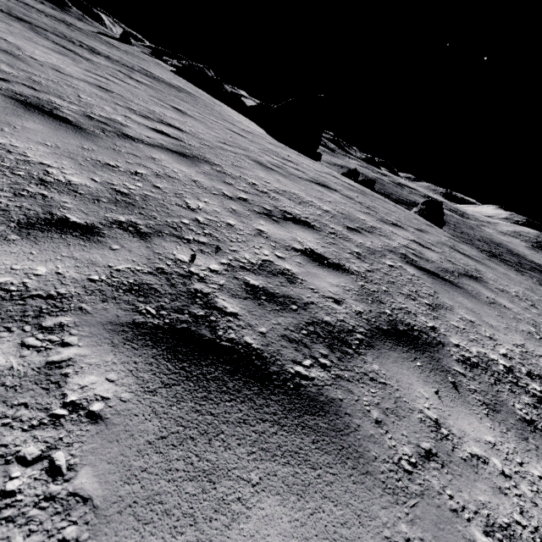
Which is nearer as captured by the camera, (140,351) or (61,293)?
(140,351)

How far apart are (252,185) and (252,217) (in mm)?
1483

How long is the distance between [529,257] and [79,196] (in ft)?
264

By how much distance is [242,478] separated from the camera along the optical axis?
101cm

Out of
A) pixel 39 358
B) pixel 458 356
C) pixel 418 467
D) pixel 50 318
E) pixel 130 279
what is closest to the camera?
pixel 39 358

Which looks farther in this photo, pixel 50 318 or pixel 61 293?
pixel 61 293

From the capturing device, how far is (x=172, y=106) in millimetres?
8664

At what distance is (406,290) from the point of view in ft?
10.9

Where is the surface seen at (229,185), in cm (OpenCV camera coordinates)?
(-61, -128, 405)

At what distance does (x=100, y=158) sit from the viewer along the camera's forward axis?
2.94 meters

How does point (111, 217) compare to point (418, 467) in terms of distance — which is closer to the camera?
point (418, 467)

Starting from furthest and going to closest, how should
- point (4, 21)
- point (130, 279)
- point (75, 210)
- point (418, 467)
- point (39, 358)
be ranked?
point (4, 21) → point (75, 210) → point (130, 279) → point (418, 467) → point (39, 358)

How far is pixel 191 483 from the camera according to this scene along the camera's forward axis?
0.93m

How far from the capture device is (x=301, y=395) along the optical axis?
1.42m

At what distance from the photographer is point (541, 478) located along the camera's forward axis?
5.29ft

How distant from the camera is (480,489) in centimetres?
138

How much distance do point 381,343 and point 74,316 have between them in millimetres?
2023

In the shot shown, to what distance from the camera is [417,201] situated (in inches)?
2653

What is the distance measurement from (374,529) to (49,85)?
6.93 m

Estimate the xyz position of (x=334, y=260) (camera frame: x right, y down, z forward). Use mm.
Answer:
(744, -125, 3195)

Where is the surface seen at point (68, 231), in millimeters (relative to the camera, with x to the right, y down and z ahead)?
(-1308, -254, 1748)

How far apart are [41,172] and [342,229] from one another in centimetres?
380

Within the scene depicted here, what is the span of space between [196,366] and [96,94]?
6790 mm
